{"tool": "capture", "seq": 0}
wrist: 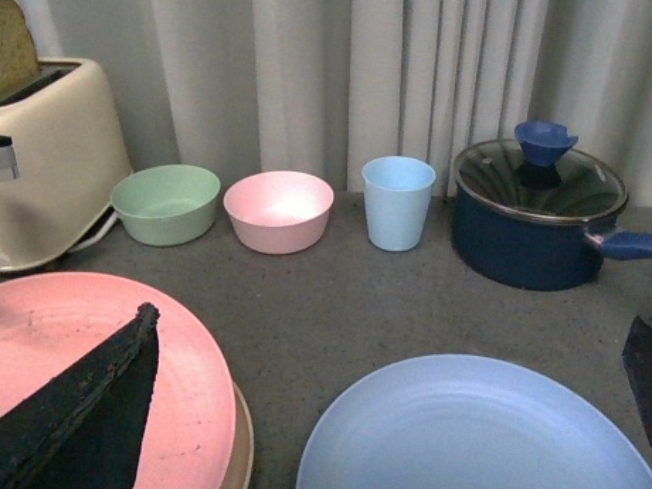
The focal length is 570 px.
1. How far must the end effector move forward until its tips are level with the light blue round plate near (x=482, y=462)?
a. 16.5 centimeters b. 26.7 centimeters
a.
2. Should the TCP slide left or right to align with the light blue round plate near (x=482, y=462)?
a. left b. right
b.
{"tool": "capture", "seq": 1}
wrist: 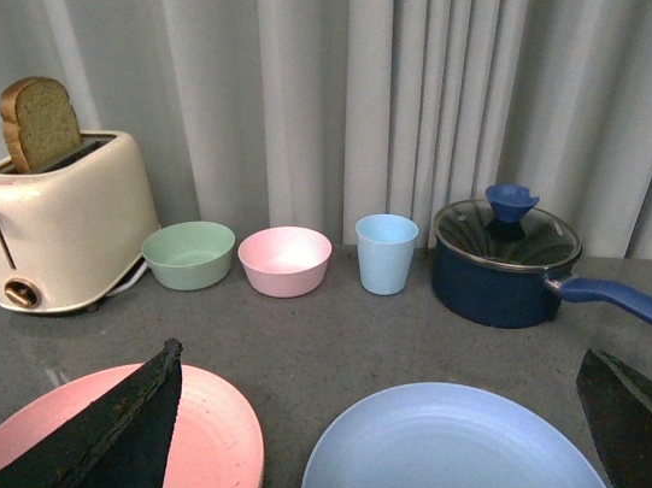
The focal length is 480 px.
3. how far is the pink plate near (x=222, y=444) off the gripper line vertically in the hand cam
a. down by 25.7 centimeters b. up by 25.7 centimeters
a.
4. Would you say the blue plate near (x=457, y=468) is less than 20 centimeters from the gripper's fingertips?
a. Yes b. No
b.
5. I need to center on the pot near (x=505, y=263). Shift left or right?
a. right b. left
a.
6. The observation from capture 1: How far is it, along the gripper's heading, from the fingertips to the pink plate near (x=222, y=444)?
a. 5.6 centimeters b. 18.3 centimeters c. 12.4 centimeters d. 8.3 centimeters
b.
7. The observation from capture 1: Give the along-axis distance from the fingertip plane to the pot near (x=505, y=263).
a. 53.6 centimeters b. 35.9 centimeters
b.
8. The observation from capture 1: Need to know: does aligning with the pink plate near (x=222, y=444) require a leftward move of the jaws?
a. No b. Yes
b.
